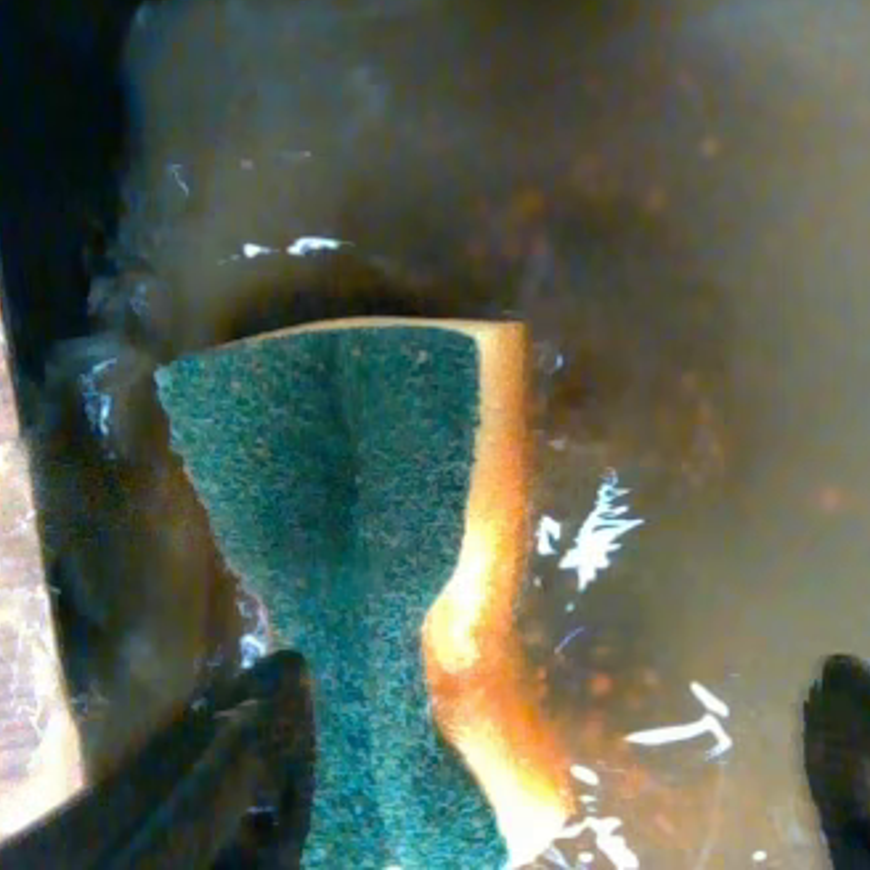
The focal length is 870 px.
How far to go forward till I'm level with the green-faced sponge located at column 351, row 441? About 0.038m along the axis.
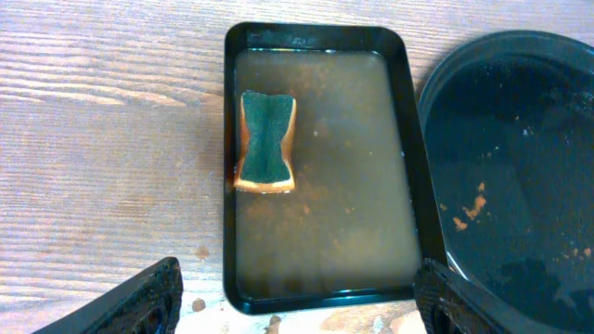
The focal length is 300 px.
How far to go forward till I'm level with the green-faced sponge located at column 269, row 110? About 0.204m along the axis.
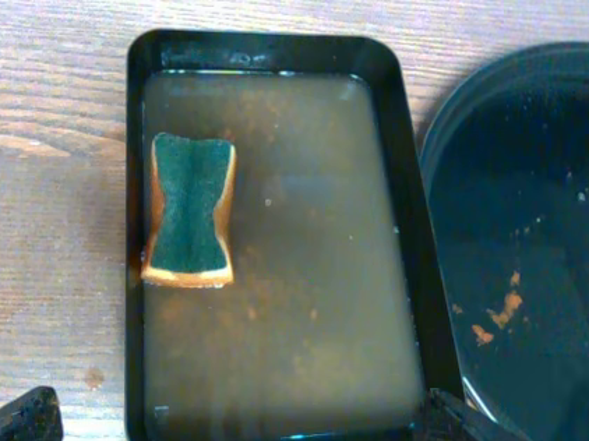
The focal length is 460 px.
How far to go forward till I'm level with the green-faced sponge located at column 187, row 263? About 0.161m along the axis.
